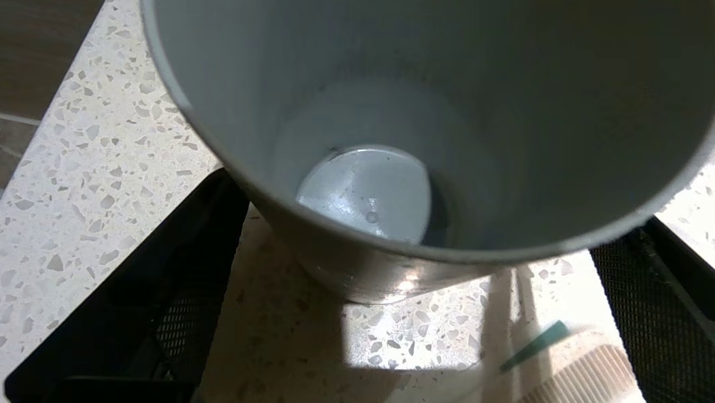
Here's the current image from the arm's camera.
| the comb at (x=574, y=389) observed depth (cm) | 14.4 |
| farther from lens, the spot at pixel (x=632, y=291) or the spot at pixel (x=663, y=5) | spot at pixel (x=632, y=291) |
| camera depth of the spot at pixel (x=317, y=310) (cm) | 15.0 |
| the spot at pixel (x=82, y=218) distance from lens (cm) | 15.7 |
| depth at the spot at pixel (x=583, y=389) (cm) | 14.4 |
